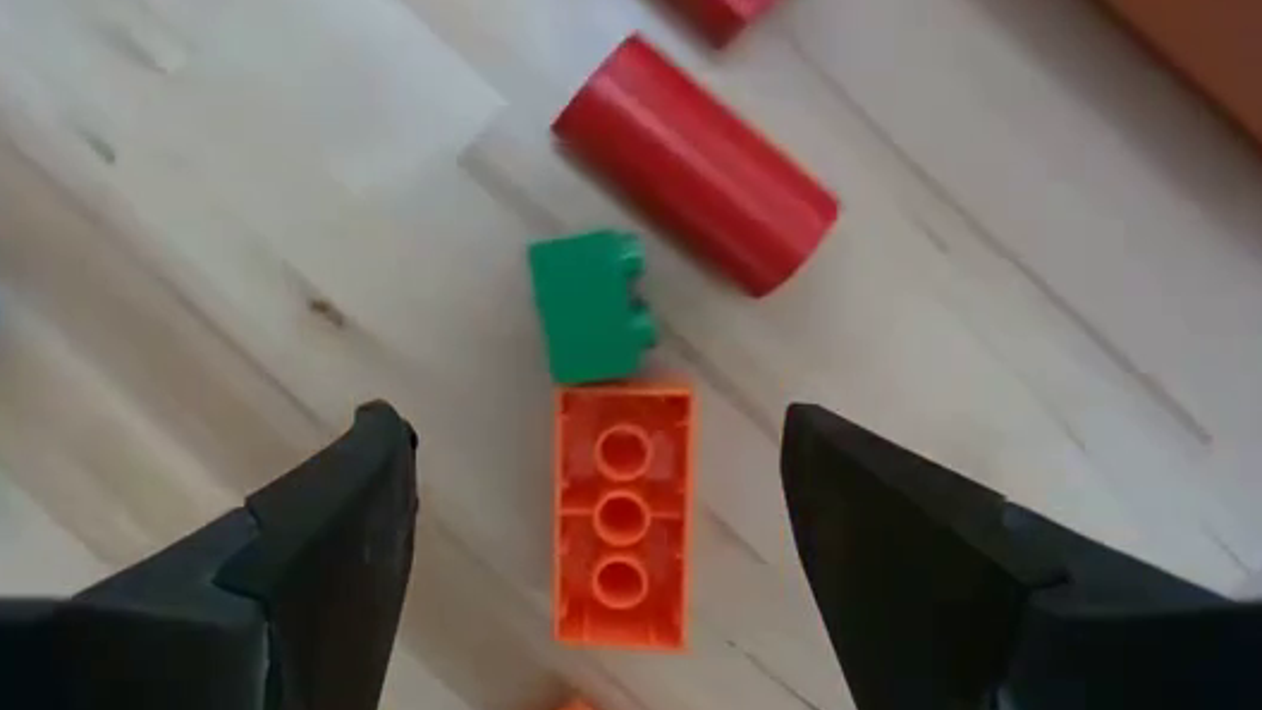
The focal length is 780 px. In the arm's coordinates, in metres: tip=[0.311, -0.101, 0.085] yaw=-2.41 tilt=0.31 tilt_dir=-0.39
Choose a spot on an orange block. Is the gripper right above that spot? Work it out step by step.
Orange block: at (625, 421)
Going straight down, the gripper lands at: (610, 378)
Offset right in the picture ~ 0.003 m
Offset up in the picture ~ -0.012 m
Picture right, in the arm's axes = (cos(yaw), sin(yaw)) = (cos(-2.41), sin(-2.41)) = (-0.744, -0.668)
Picture up, in the arm's axes = (-sin(yaw), cos(yaw)) = (0.668, -0.744)
Move = offset right * picture right + offset up * picture up = 0.003 * (-0.744, -0.668) + (-0.012) * (0.668, -0.744) = (-0.010, 0.007) m
Goal = tip + move = (0.311, -0.101) + (-0.010, 0.007) = (0.301, -0.094) m
Distance to move = sqrt((-0.010)**2 + 0.007**2) = 0.012 m
Lined up (within 0.02 m)? 0.012 < 0.02, so yes
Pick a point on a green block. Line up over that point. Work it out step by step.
Green block: at (589, 266)
Going straight down, the gripper lands at: (610, 378)
Offset right in the picture ~ -0.004 m
Offset up in the picture ~ 0.024 m
Picture right, in the arm's axes = (cos(yaw), sin(yaw)) = (cos(-2.41), sin(-2.41)) = (-0.744, -0.668)
Picture up, in the arm's axes = (-sin(yaw), cos(yaw)) = (0.668, -0.744)
Move = offset right * picture right + offset up * picture up = -0.004 * (-0.744, -0.668) + 0.024 * (0.668, -0.744) = (0.019, -0.015) m
Goal = tip + move = (0.311, -0.101) + (0.019, -0.015) = (0.330, -0.116) m
Distance to move = sqrt(0.019**2 + (-0.015)**2) = 0.024 m
Lined up already (within 0.02 m)? 0.024 >= 0.02, so no
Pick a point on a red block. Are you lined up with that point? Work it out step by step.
Red block: at (651, 135)
Going straight down, the gripper lands at: (610, 378)
Offset right in the picture ~ 0.009 m
Offset up in the picture ~ 0.051 m
Picture right, in the arm's axes = (cos(yaw), sin(yaw)) = (cos(-2.41), sin(-2.41)) = (-0.744, -0.668)
Picture up, in the arm's axes = (-sin(yaw), cos(yaw)) = (0.668, -0.744)
Move = offset right * picture right + offset up * picture up = 0.009 * (-0.744, -0.668) + 0.051 * (0.668, -0.744) = (0.027, -0.044) m
Goal = tip + move = (0.311, -0.101) + (0.027, -0.044) = (0.338, -0.145) m
Distance to move = sqrt(0.027**2 + (-0.044)**2) = 0.052 m
Lined up (within 0.02 m)? 0.052 >= 0.02, so no
